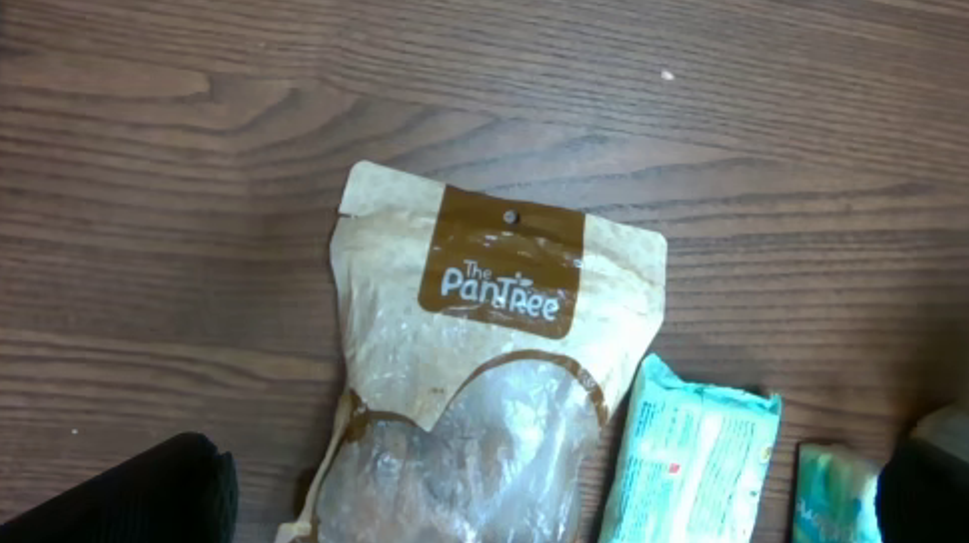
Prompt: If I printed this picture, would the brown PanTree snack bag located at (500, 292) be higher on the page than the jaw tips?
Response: yes

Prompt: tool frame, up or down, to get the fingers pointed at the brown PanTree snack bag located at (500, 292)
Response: down

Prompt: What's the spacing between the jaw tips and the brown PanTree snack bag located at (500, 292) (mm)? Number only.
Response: 192

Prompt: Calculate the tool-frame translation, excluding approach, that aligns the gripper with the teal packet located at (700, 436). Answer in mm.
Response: right: 77 / down: 142

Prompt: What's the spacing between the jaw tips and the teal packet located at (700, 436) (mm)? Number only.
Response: 230

